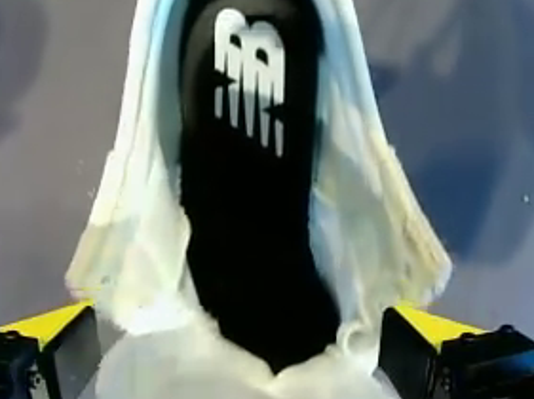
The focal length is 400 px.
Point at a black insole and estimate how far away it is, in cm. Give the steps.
Position in the image: (249, 31)
Edge pixels: (181, 172), (312, 164)
Apparent size = √((312 - 181)² + (172 - 164)²) = 131 px
Actual size ≈ 5.5 cm
Distance from the camera = focal length × actual size / apparent size = 400 × 5.5 / 131 = 16.8 cm
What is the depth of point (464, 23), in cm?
19.7
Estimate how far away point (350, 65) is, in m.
0.113
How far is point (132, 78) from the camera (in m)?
0.117
